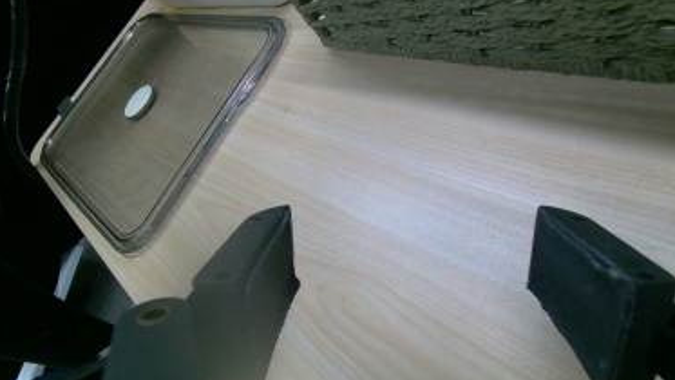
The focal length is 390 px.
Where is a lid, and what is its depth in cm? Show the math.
Position in the image: (165, 127)
Endpoints: (81, 212), (218, 14)
Apparent size = sqrt((218 - 81)^2 + (212 - 14)^2) = 241 px
Actual size: about 20.9 cm
Distance = focal length * actual size / apparent size = 390 * 20.9 / 241 = 33.8 cm
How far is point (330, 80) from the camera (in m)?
0.238
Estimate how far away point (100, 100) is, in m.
0.421
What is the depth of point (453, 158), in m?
0.171
